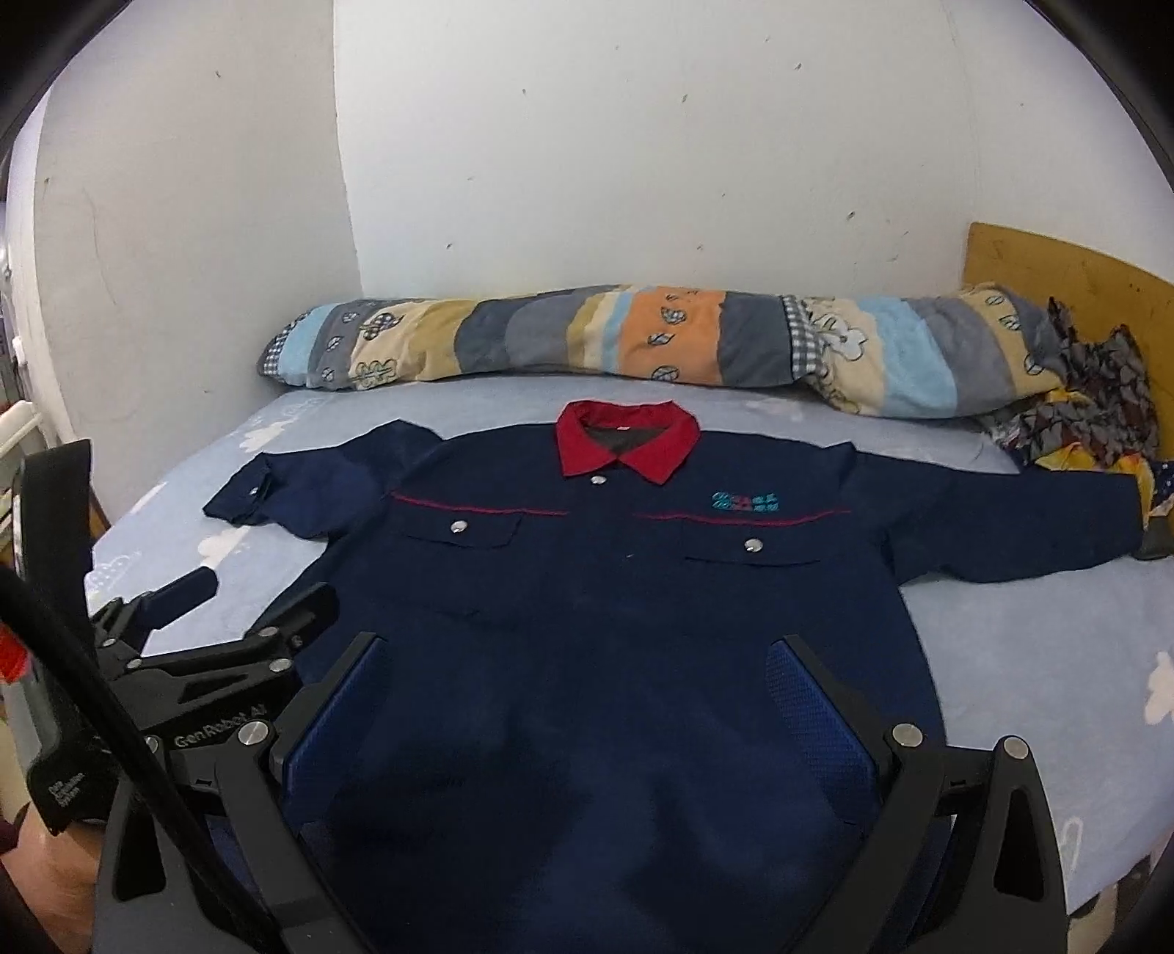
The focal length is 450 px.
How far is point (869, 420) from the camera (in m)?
0.599
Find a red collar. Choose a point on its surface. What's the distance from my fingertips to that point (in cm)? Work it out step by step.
Where the fingertips would meet: at (583, 628), depth: about 12.9 cm
Red collar: at (624, 439), depth: about 56.0 cm
Forward = object depth - fingertip depth = 56.0 - 12.9 = 43.1 cm
Right of the fingertips: about 5.6 cm
Down from the fingertips: about -11.8 cm
Distance = sqrt(forward^2 + right^2 + down^2) = sqrt(43.1^2 + 5.6^2 + (-11.8)^2) = 45.0 cm
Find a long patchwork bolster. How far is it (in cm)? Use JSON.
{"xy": [660, 337], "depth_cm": 70.3}
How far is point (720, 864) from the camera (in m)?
0.177
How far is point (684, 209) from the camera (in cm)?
100.5
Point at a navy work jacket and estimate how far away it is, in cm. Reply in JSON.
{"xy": [610, 587], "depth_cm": 35.7}
